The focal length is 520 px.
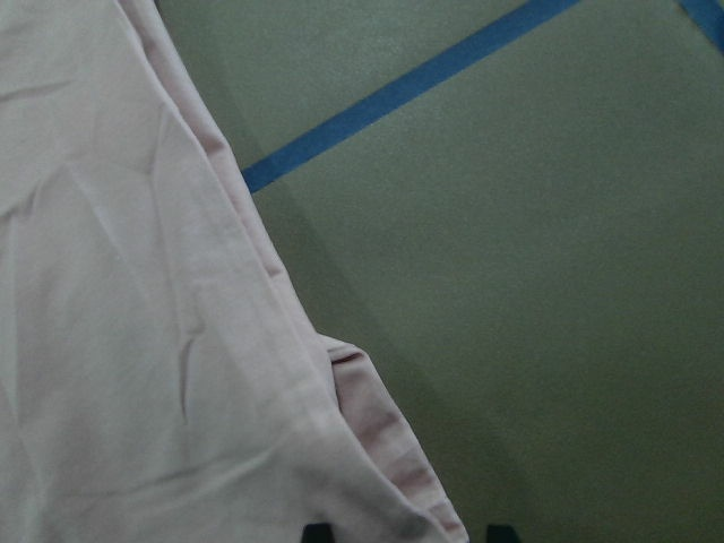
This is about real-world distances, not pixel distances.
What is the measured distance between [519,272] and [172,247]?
0.119 meters

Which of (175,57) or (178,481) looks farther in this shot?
(175,57)

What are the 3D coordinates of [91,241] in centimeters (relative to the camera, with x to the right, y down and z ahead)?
(-10.0, -1.0, 19.2)

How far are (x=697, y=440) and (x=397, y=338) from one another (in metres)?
0.093

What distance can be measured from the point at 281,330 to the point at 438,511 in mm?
73

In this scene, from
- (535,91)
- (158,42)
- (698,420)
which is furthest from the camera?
(158,42)

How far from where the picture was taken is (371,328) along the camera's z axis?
0.174m

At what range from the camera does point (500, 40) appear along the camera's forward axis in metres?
0.187

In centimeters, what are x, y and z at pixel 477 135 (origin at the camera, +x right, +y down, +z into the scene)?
(4.0, -4.7, 18.1)

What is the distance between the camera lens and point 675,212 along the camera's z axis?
0.543ft

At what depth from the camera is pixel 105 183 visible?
19.4cm

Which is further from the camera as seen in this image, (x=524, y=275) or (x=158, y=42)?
(x=158, y=42)

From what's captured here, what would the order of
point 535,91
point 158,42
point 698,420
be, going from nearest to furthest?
point 698,420
point 535,91
point 158,42

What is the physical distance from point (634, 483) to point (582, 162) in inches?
3.96

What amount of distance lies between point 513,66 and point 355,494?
152mm

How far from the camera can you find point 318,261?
0.182 metres

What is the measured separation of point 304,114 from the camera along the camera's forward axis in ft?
0.636

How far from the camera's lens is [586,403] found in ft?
0.521

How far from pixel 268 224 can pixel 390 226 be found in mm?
44

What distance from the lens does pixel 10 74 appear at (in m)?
0.213

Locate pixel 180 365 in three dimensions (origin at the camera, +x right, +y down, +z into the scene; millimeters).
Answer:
(-62, 32, 176)

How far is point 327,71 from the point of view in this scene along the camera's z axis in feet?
0.643

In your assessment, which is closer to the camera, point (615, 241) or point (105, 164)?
point (615, 241)
